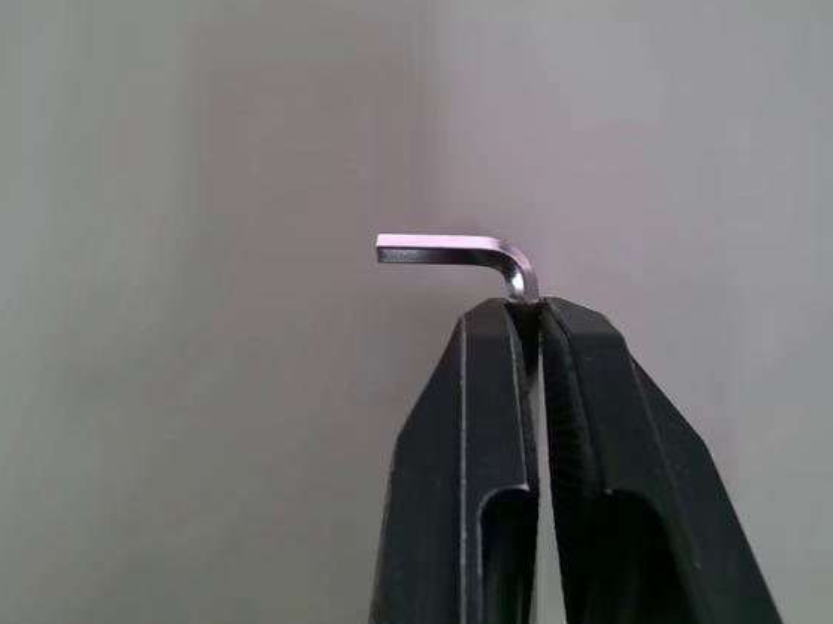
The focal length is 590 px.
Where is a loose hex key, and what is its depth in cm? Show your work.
Pixel: (444, 249)
Edges: (380, 233), (535, 278)
Apparent size = √((535 − 380)² + (278 − 233)²) = 161 px
True size ≈ 2.6 cm
Distance = focal length × true size ÷ apparent size = 590 × 2.6 ÷ 161 = 9.5 cm
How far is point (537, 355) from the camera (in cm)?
9.2
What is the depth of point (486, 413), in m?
0.066
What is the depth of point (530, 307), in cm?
9.2
